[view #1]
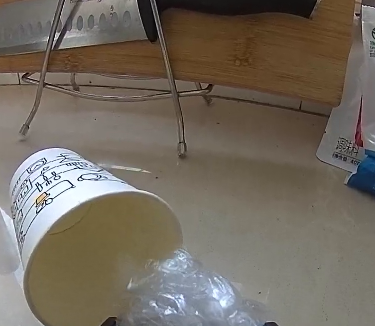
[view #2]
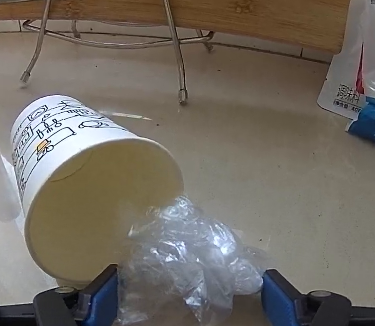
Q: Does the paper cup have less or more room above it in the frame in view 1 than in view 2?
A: more
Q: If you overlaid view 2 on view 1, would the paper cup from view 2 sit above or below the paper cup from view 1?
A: above
